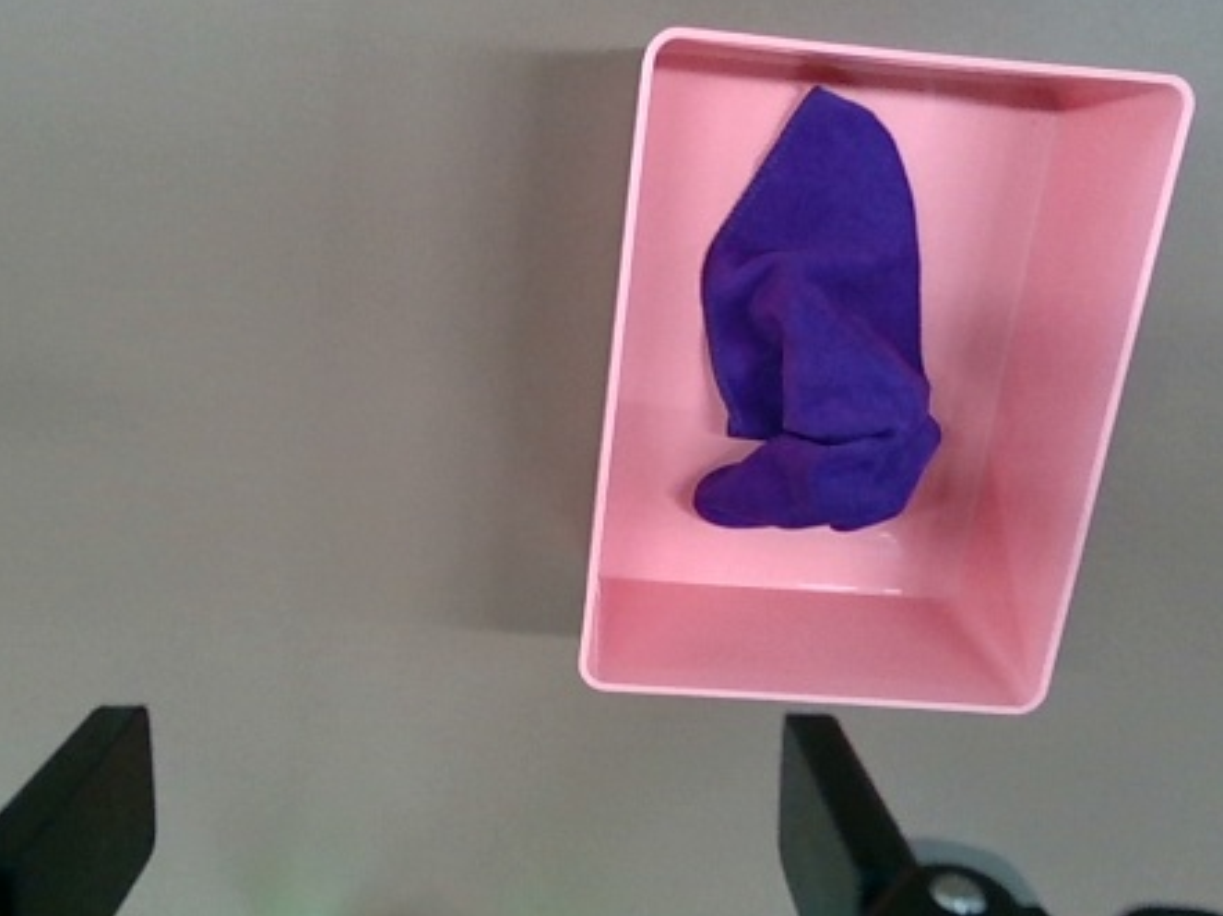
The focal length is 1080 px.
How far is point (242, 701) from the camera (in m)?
0.649
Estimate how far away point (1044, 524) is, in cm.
54.9
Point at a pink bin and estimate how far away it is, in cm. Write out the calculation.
Location: (1044, 164)
Edge pixels: (611, 353), (1112, 406)
Size in pixels = √((1112 − 611)² + (406 − 353)²) = 504 px
Real size ≈ 24.9 cm
Depth = focal length × real size / size in pixels = 1080 × 24.9 / 504 = 53.4 cm
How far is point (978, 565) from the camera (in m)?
0.617
